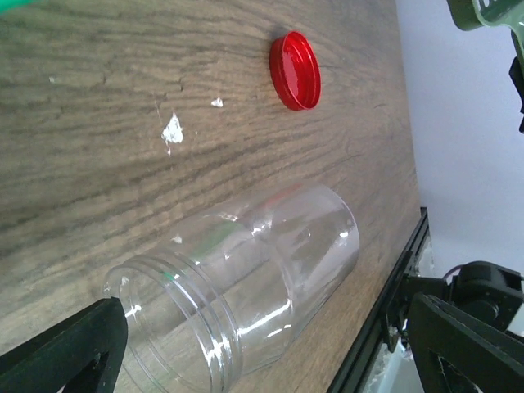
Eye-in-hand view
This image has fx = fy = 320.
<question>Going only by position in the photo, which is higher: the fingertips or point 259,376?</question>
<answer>The fingertips.</answer>
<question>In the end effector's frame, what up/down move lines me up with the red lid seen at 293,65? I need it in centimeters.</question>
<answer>Up by 6.0 cm.</answer>
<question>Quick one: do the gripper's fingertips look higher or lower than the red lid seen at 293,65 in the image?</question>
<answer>Lower.</answer>
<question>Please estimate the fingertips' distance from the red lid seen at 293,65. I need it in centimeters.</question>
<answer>24.1 cm.</answer>
